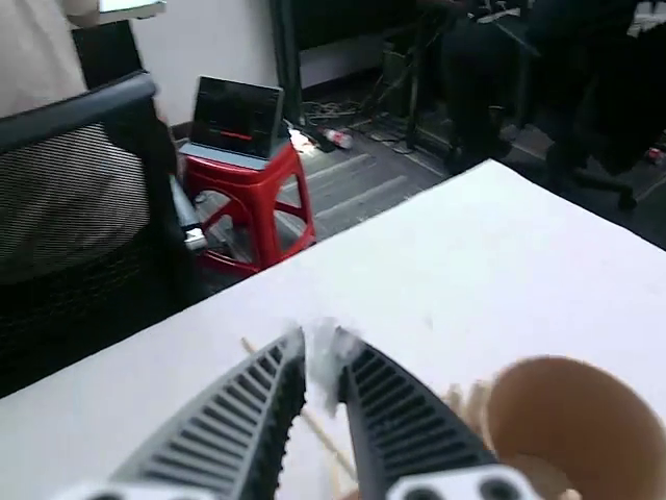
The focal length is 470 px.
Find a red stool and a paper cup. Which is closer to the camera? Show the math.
Red stool: pixel (251, 188), depth ≈ 129.0 cm
Paper cup: pixel (560, 421), depth ≈ 23.3 cm
Depths: 23.3 < 129.0
Closer: paper cup
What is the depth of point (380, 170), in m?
2.139
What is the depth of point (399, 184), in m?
2.053
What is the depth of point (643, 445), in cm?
19.9
